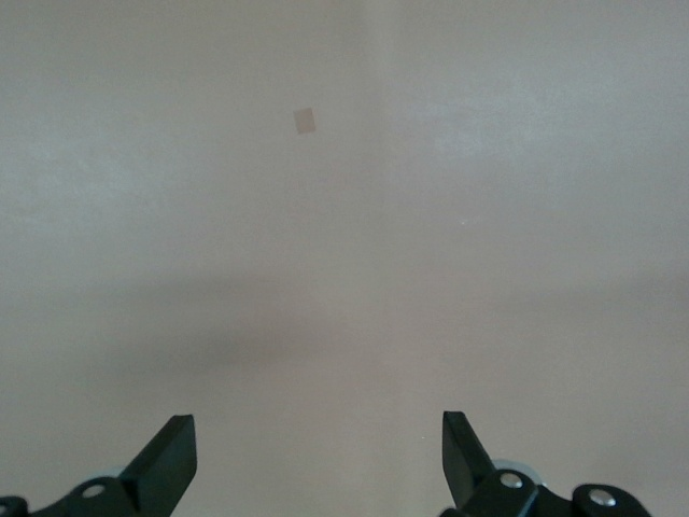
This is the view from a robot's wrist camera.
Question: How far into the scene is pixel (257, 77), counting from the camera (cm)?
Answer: 50.7 cm from the camera.

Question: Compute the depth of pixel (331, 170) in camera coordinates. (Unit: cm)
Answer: That's 53.3 cm.

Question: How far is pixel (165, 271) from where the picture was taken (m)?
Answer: 0.554 m, roughly.

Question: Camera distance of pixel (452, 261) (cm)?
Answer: Approximately 55.4 cm.

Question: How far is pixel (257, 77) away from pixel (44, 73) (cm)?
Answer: approx 25.9 cm

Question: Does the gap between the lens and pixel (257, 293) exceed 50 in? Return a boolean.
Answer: False

